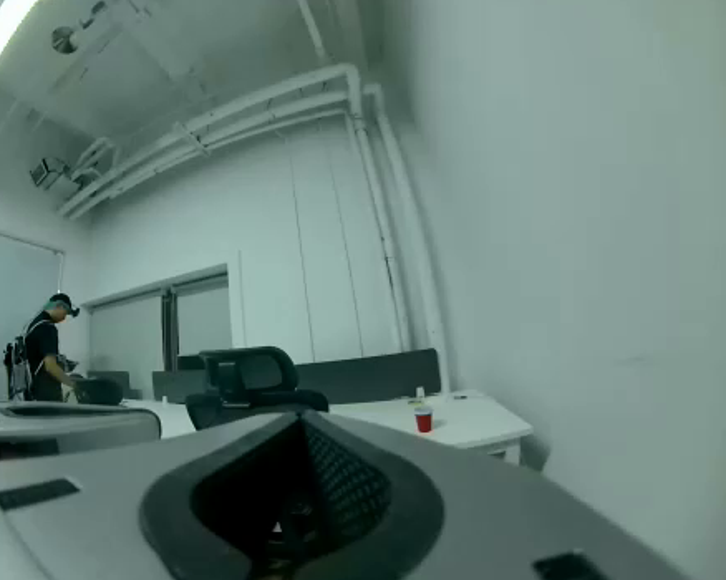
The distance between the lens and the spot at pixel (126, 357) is 1.68 m.
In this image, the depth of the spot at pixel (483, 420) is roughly 0.87 m.
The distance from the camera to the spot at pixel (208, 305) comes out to 1.74 m.
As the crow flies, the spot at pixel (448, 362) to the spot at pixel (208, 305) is 1.77 m.
